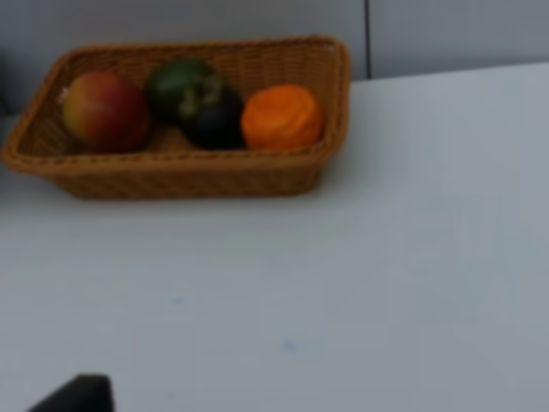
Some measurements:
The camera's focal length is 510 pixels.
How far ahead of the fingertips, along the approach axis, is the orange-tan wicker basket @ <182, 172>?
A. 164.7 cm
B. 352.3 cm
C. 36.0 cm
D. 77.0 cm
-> C
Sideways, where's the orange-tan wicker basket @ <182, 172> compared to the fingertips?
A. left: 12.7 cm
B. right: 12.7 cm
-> A
